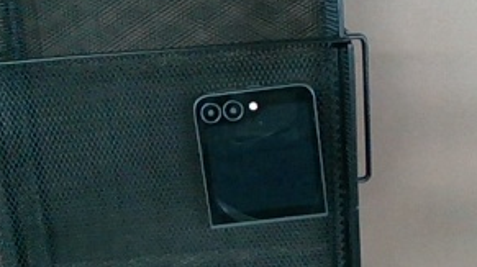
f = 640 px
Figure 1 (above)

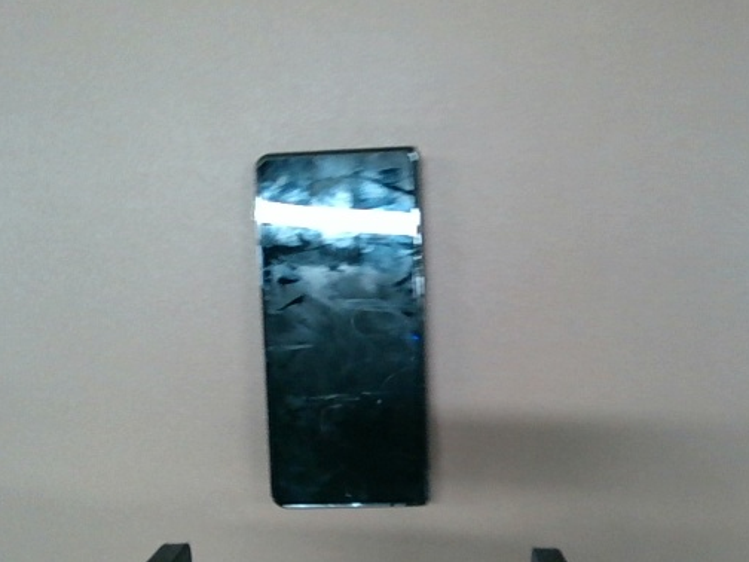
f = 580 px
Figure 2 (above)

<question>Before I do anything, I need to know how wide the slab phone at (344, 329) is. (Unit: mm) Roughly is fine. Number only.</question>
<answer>72</answer>
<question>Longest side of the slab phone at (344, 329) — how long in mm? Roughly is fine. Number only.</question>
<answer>159</answer>
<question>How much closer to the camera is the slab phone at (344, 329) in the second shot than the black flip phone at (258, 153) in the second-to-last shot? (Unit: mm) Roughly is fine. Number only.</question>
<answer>119</answer>
